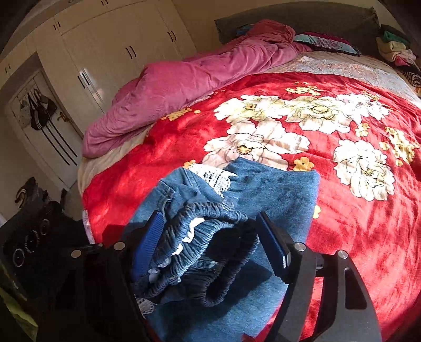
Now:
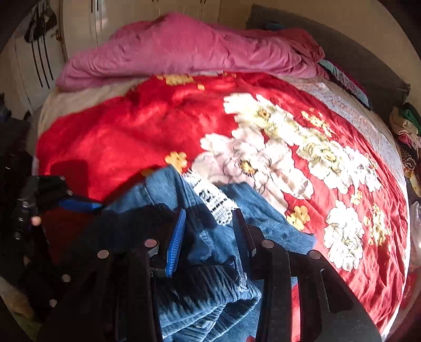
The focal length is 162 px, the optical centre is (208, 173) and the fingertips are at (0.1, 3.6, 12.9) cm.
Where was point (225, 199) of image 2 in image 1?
[222, 172]
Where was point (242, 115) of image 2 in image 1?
[232, 115]
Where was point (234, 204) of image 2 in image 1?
[232, 173]
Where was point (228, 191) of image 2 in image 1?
[229, 169]
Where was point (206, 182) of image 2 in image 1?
[207, 167]
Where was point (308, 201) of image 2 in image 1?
[307, 152]
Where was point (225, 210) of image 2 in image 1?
[224, 179]
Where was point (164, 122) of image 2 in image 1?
[175, 147]
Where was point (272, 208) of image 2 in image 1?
[270, 167]
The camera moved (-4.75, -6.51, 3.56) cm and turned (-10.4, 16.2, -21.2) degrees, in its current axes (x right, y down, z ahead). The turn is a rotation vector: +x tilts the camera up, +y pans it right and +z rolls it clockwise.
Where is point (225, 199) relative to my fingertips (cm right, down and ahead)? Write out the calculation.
Same point in image 1: (222, 172)
Lens distortion: small
Without the rotation = (222, 172) rotated by (10.4, -16.2, 21.2) degrees = (182, 139)
Disparity in y = 139 - 199 = -60 px
Pixels from centre = 139 - 173 = -34 px
Depth = (focal length * move down - pixels from centre * move ahead) / disparity = (162 * (-6.51) - (-34) * 3.56) / (-60) = (-1054.62 - (-121.04)) / (-60) = -933.58 / (-60) = 15.6 cm
Right of the camera = (x - centre x) * depth / focal length = (225 - 208) * 15.6 / 162 = 1.6 cm
Down from the camera = (y - centre y) * depth / focal length = (199 - 173) * 15.6 / 162 = 2.5 cm
Offset = (right, down, depth) - fingertips = (1.6, 2.5, 15.6) - (0.1, 3.6, 12.9) = (1.5, -1.1, 2.7) cm
Would the fingertips close on that exact spot? no
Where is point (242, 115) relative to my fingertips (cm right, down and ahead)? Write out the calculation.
Same point in image 1: (232, 115)
Lens distortion: small
Without the rotation = (232, 115) rotated by (10.4, -16.2, 21.2) degrees = (213, 87)
Disparity in x = 213 - 242 = -29 px
Pixels from centre = 213 - 208 = 5 px
Depth = (focal length * move right - pixels from centre * move ahead) / disparity = (162 * (-4.75) - 5 * 3.56) / (-29) = (-769.5 - 17.8) / (-29) = -787.3 / (-29) = 27.1 cm
Right of the camera: about 6.0 cm
Down from the camera: about -10.4 cm
Offset = (right, down, depth) - fingertips = (6.0, -10.4, 27.1) - (0.1, 3.6, 12.9) = (5.9, -14.0, 14.2) cm
Would the fingertips close on that exact spot? no
